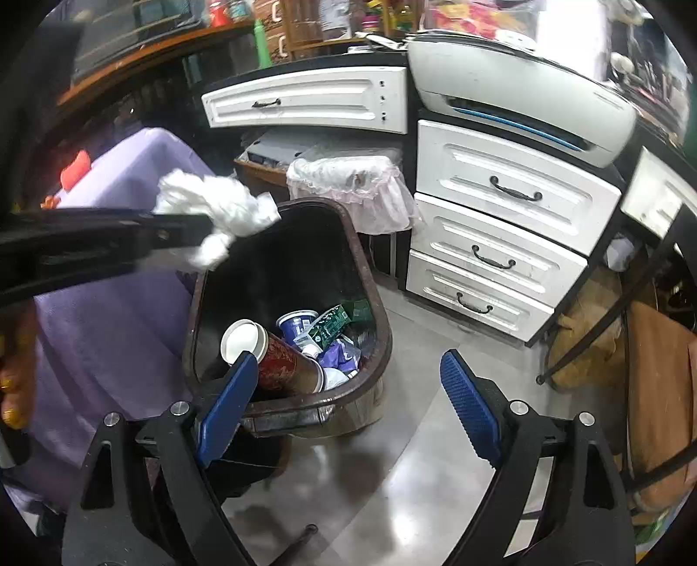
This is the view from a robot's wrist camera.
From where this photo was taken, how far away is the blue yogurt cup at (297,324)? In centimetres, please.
51.9

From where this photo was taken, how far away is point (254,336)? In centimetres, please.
30.7

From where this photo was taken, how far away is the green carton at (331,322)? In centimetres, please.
50.8

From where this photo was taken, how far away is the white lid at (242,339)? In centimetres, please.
30.6

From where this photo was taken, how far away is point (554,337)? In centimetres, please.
63.1

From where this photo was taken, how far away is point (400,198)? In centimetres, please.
57.8

